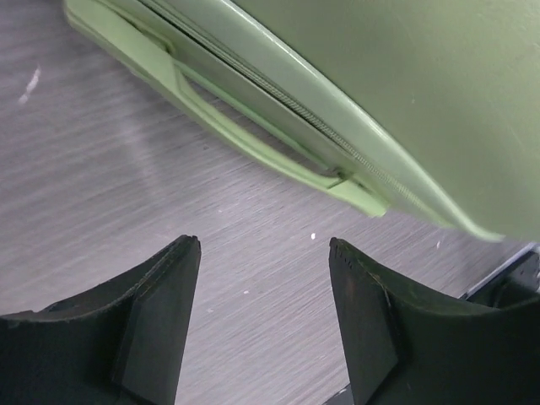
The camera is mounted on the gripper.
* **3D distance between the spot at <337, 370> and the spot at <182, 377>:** 17.2 cm
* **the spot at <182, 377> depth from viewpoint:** 27.8 cm
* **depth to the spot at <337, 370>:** 36.1 cm
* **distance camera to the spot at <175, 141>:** 24.3 cm
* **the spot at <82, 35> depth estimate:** 20.6 cm
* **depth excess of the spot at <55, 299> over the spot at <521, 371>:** 18.2 cm
